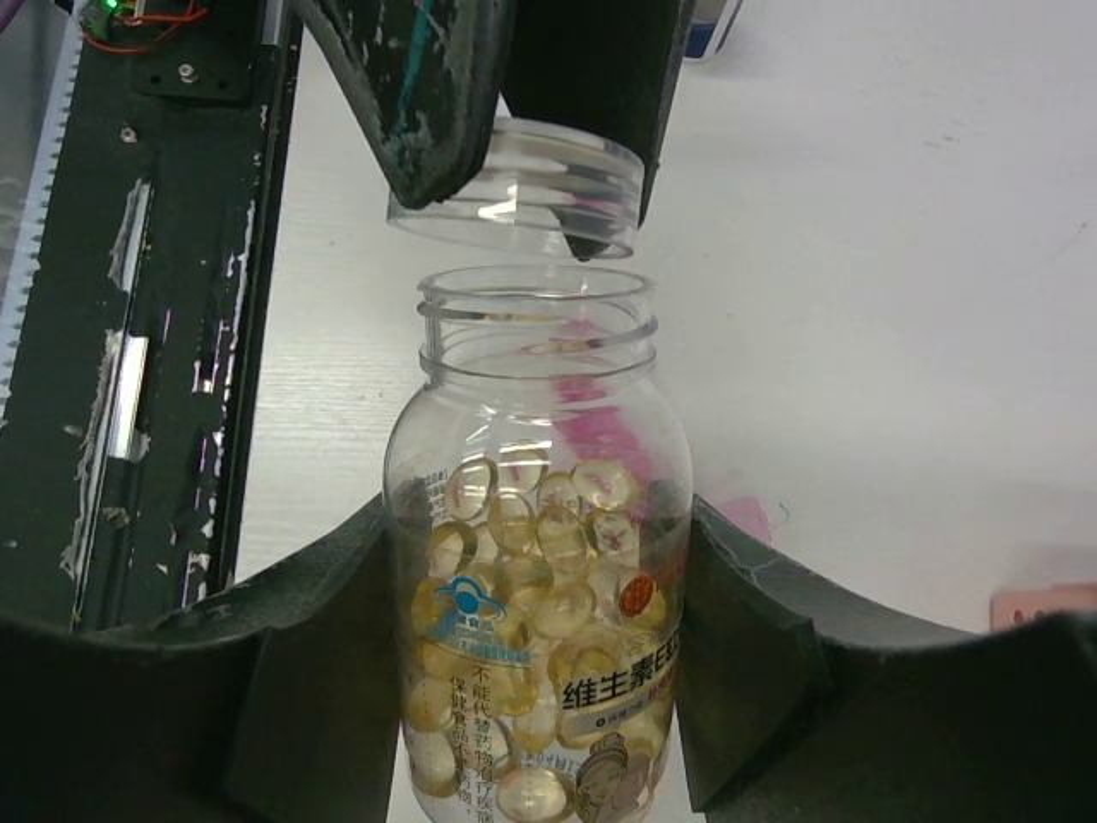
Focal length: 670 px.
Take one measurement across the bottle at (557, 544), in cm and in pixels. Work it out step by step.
True span: about 4.7 cm
Endpoints: (393, 544), (686, 544)
Span in the image = 686 - 393 = 293 px
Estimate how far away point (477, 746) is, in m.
0.10
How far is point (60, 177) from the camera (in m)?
0.39
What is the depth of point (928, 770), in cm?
5.0
